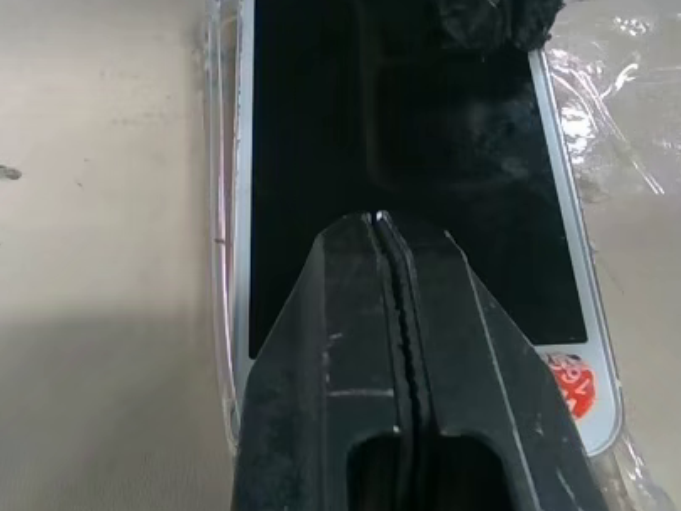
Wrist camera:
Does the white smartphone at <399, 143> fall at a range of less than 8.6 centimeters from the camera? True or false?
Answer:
false
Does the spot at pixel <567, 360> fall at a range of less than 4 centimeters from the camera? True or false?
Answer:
false
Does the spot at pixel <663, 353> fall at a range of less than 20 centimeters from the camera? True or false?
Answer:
true
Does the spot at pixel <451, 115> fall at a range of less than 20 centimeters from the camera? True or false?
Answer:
true
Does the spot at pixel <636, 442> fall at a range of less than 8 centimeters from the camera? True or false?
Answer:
false
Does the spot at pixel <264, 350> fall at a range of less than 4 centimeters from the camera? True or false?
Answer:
false
